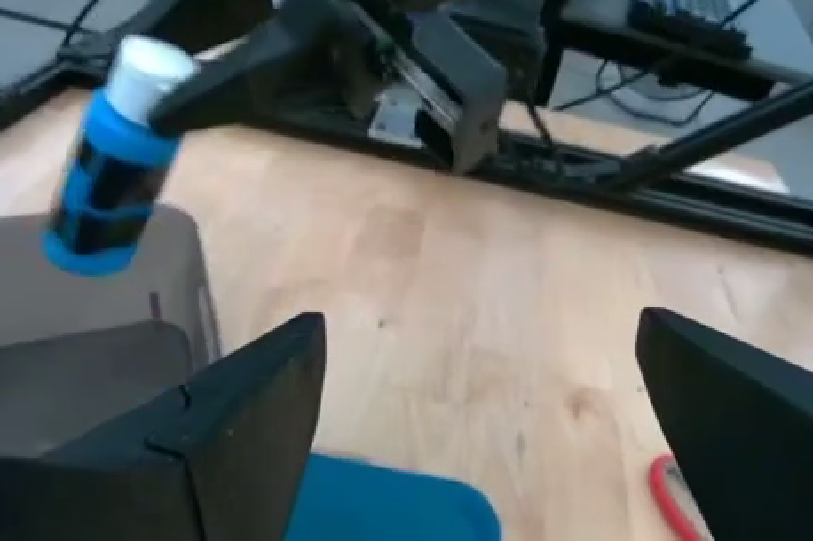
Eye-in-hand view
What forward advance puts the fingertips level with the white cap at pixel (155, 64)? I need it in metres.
0.108 m
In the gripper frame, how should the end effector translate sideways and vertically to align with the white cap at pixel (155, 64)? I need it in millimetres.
left: 104 mm / up: 41 mm
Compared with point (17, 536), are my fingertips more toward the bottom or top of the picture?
top
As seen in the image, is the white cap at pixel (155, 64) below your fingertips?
no
